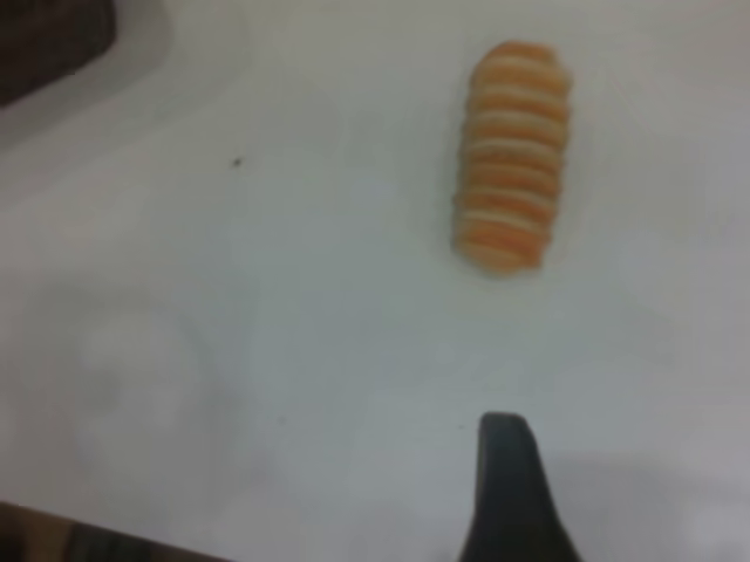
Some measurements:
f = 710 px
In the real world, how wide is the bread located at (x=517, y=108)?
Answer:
Approx. 6.0cm.
